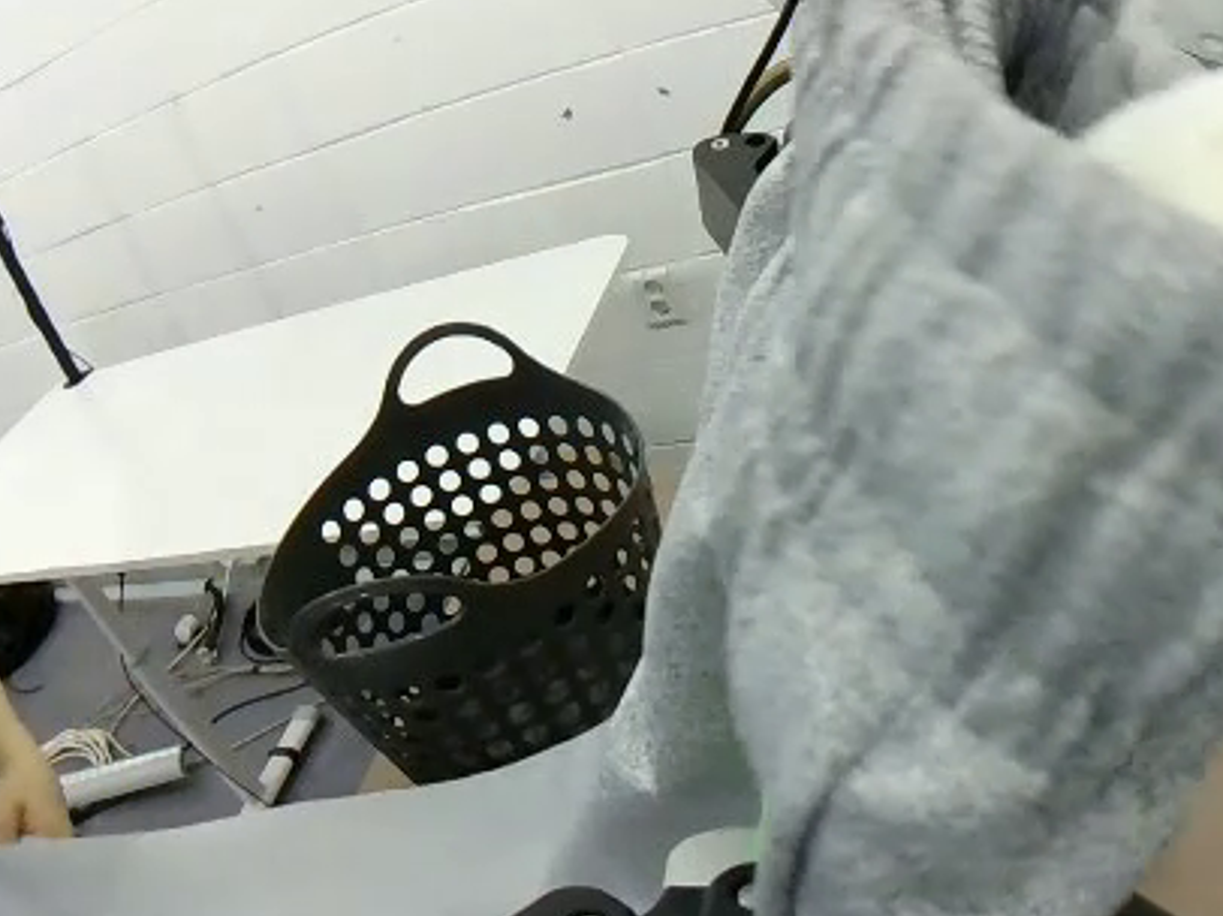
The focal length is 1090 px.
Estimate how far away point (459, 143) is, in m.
1.785
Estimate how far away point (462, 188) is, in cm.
183.4
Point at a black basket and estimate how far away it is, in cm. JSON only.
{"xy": [501, 477], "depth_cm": 72.4}
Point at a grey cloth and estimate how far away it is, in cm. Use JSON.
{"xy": [1028, 495], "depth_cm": 6.4}
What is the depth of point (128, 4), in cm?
175.4
